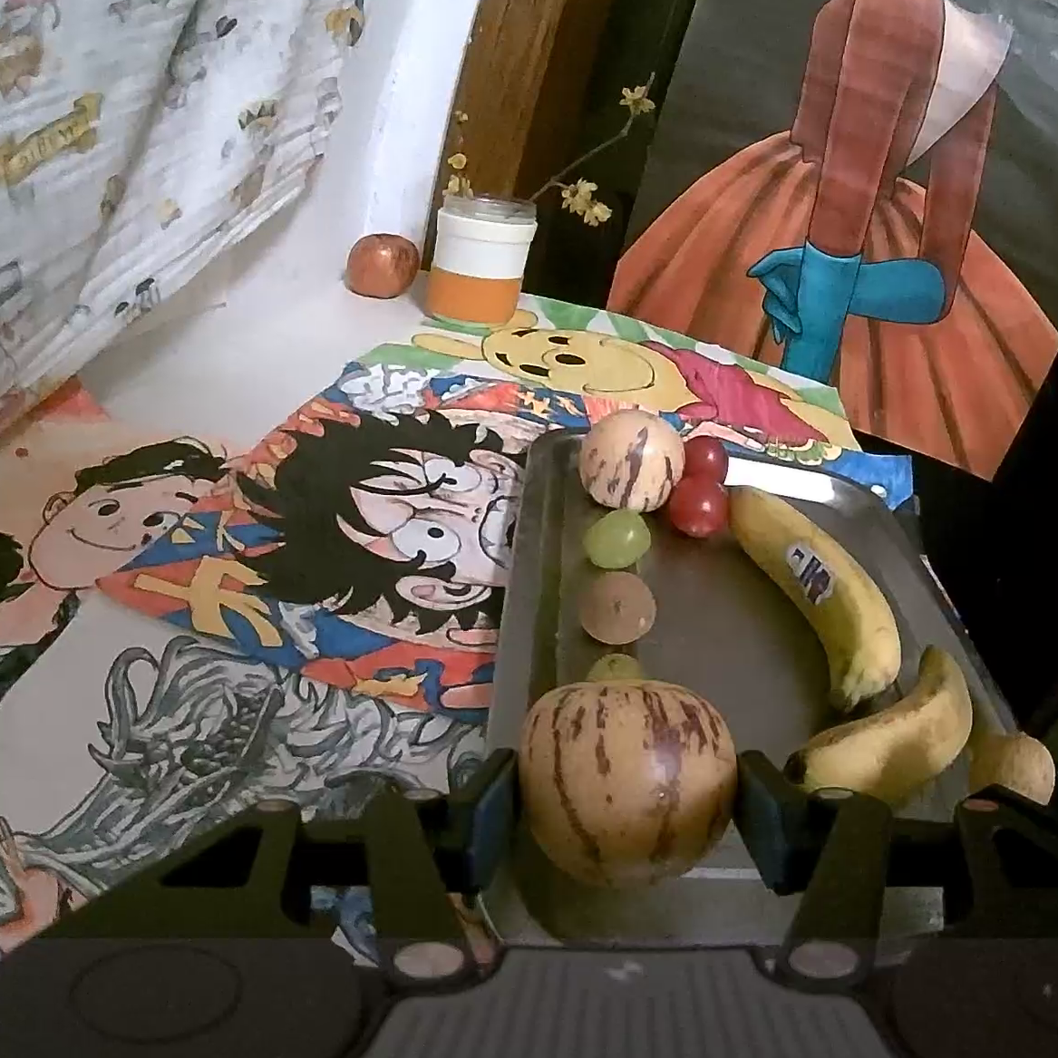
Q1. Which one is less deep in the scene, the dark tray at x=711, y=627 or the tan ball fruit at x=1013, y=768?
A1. tan ball fruit

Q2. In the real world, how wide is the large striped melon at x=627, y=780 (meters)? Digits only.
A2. 0.047

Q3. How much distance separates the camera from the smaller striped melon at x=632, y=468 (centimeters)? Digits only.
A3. 30.0

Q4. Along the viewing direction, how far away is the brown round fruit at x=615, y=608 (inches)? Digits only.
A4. 9.3

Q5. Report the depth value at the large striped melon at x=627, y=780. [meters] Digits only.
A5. 0.123

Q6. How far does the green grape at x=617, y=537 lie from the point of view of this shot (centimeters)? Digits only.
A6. 27.4

